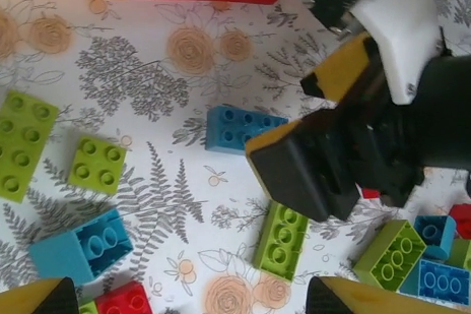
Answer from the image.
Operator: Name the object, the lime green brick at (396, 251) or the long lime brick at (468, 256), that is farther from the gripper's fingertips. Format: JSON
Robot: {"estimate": "long lime brick"}
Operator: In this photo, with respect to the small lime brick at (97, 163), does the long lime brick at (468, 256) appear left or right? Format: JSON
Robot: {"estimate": "right"}
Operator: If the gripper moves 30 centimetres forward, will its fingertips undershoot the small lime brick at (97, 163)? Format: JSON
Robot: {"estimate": false}
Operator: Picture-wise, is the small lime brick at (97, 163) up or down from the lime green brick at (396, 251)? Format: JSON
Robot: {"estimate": "up"}
